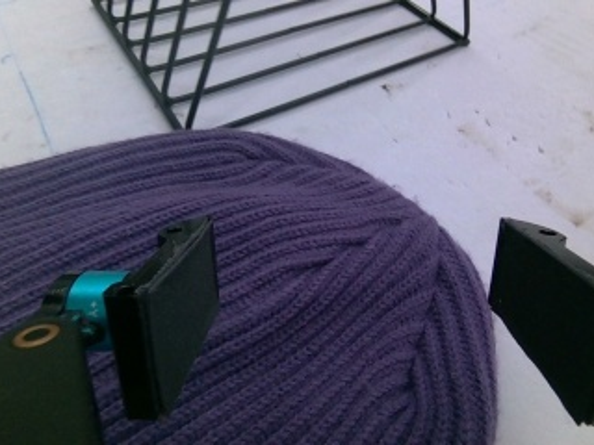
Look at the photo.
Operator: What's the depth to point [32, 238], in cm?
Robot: 13.8 cm.
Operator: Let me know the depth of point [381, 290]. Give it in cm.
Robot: 13.2 cm.
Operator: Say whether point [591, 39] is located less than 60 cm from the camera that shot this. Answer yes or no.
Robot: Yes.
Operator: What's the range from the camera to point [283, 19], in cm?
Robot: 26.9 cm.
